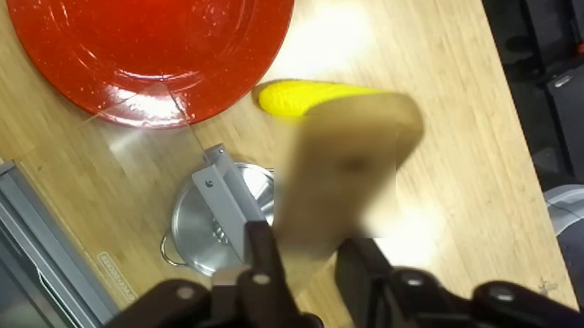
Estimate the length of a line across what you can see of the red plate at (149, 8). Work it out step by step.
Actual size ≈ 24.5 cm
Edges: (16, 30), (286, 30)
Size in pixels = 286 - 16 = 270 px
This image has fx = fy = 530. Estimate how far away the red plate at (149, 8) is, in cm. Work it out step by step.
Distance from the camera = focal length * actual size / size in pixels = 530 * 24.5 / 270 = 48.1 cm
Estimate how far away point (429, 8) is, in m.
0.528
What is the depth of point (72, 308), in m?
0.488
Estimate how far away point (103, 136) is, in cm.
53.0
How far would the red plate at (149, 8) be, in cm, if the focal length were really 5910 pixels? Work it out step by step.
Distance from the camera = focal length * actual size / size in pixels = 5910 * 24.5 / 270 = 536.3 cm
